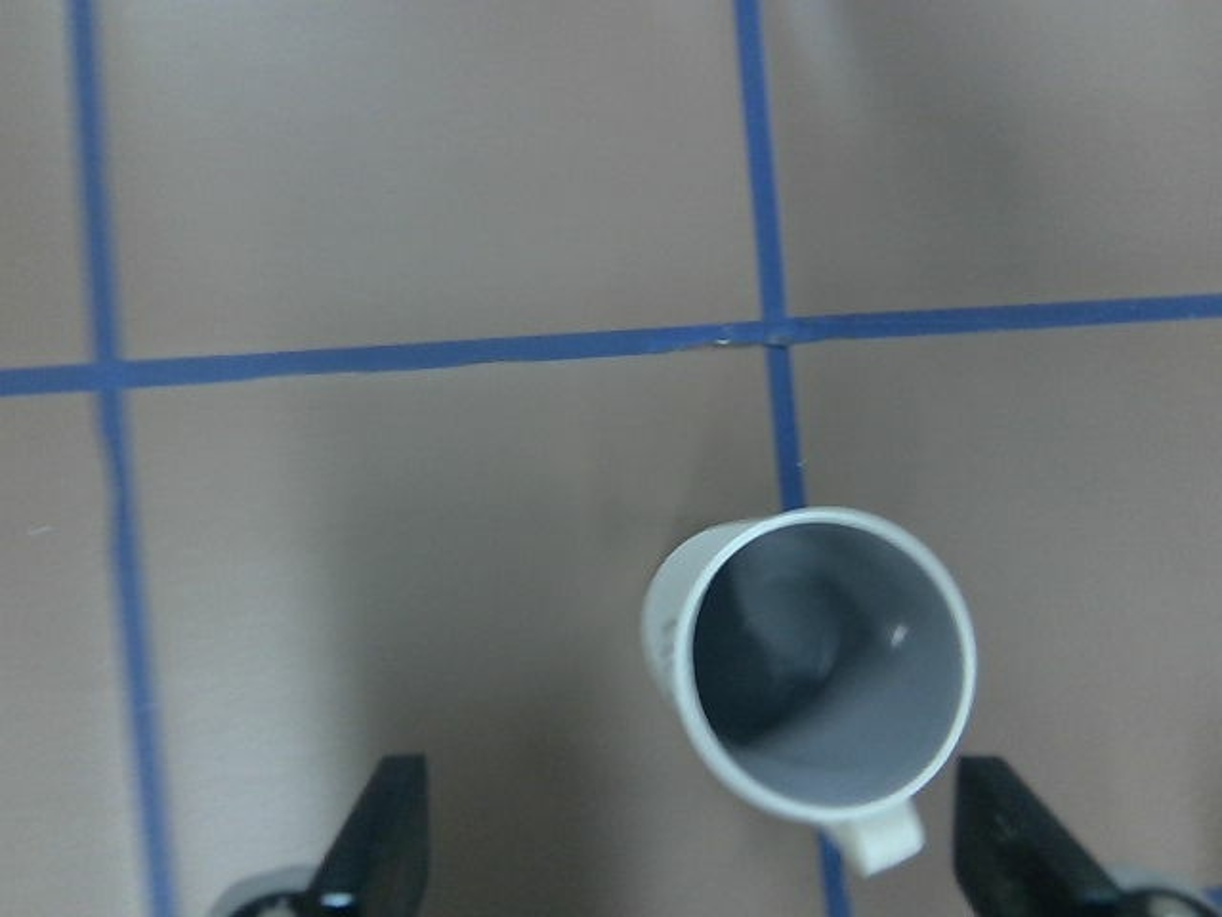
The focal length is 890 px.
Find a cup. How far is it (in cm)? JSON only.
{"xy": [808, 639], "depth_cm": 33.2}
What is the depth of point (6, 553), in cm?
30.4
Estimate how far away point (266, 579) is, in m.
0.313
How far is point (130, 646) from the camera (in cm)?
30.7
